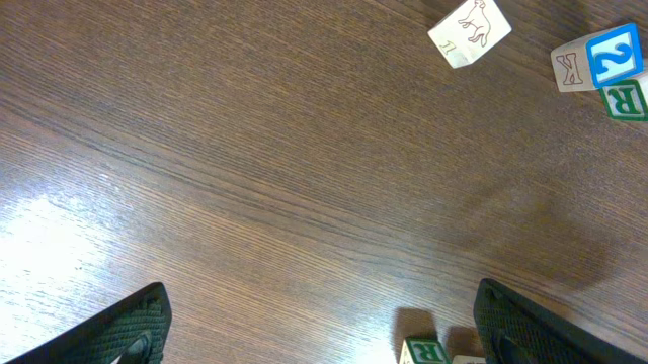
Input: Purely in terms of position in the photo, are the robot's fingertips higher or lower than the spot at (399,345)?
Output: Higher.
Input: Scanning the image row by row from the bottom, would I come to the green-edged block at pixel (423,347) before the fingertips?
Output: Yes.
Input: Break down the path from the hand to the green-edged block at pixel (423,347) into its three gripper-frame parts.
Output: 3.1 in to the right, 6.4 in down and 4.2 in forward.
